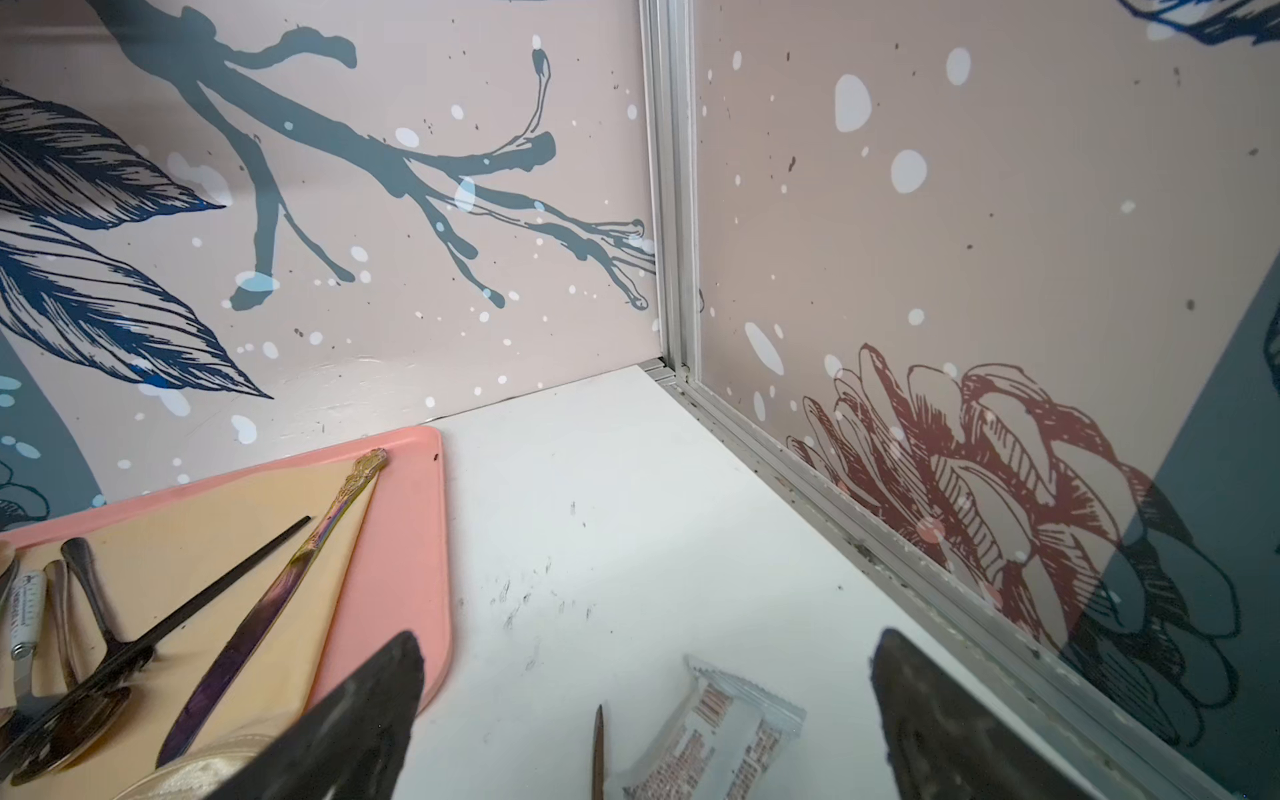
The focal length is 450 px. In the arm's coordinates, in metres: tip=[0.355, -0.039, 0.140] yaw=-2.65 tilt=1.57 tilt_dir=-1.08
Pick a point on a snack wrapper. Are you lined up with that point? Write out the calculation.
Snack wrapper: pixel (720, 727)
Where the gripper would land if it went straight down: below the image
Offset right in the image ≈ 0.027 m
Offset up in the image ≈ 0.049 m
Image right, in the arm's axes = (cos(yaw), sin(yaw)) = (cos(-2.65), sin(-2.65)) = (-0.882, -0.472)
Image up, in the arm's axes = (-sin(yaw), cos(yaw)) = (0.472, -0.882)
Move = offset right × image right + offset up × image up = 0.027 × (-0.882, -0.472) + 0.049 × (0.472, -0.882) = (-0.001, -0.056) m
Target = tip + move = (0.355, -0.039) + (-0.001, -0.056) = (0.354, -0.095) m
Length of the move = √((-0.001)² + (-0.056)²) = 0.056 m
Lined up (within 0.02 m)? 0.056 ≥ 0.02, so no
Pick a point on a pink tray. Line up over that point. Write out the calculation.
Pink tray: pixel (416, 554)
Where the gripper would land if it went straight down: below the image
Offset right in the image ≈ -0.157 m
Offset up in the image ≈ 0.161 m
Image right, in the arm's axes = (cos(yaw), sin(yaw)) = (cos(-2.65), sin(-2.65)) = (-0.882, -0.472)
Image up, in the arm's axes = (-sin(yaw), cos(yaw)) = (0.472, -0.882)
Move = offset right × image right + offset up × image up = -0.157 × (-0.882, -0.472) + 0.161 × (0.472, -0.882) = (0.214, -0.068) m
Target = tip + move = (0.355, -0.039) + (0.214, -0.068) = (0.569, -0.107) m
Length of the move = √(0.214² + (-0.068)²) = 0.225 m
Lined up already (within 0.02 m)? 0.225 ≥ 0.02, so no
